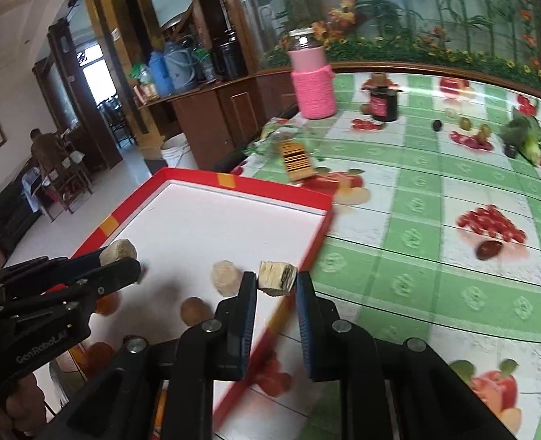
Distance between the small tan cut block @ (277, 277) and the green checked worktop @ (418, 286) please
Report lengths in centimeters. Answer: 13.3 centimetres
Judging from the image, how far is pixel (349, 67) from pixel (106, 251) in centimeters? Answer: 124.2 centimetres
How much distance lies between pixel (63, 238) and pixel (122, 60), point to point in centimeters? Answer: 184.5 centimetres
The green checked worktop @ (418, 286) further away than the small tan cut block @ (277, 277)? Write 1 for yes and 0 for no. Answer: 1
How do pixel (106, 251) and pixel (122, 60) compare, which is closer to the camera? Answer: pixel (106, 251)
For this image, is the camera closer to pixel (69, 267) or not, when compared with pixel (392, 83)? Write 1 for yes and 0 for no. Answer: 1
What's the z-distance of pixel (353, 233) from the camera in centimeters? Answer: 22.9 centimetres
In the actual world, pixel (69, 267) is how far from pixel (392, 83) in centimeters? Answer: 64.4 centimetres
